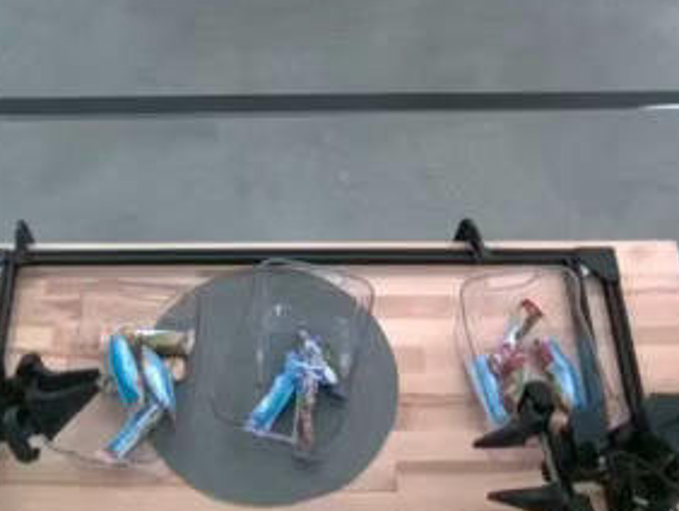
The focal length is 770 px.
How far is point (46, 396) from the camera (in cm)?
84.5
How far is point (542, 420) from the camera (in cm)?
87.6
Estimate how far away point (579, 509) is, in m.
0.798
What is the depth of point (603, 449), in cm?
78.4
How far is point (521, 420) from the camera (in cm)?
87.9
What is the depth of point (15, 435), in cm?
78.8
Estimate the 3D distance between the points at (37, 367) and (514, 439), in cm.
56.3
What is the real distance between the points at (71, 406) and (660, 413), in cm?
62.5
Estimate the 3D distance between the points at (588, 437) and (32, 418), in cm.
58.8
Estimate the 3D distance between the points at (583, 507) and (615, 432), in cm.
10.9
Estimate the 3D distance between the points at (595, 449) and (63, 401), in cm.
57.0
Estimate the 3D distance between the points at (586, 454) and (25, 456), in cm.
58.9
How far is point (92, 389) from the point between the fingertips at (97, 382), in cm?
2.4
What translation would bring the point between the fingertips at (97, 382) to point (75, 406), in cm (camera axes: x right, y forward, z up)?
-1.8, -2.6, -2.6
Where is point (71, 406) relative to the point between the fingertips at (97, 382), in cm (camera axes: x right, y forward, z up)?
-2.3, -2.9, -2.6
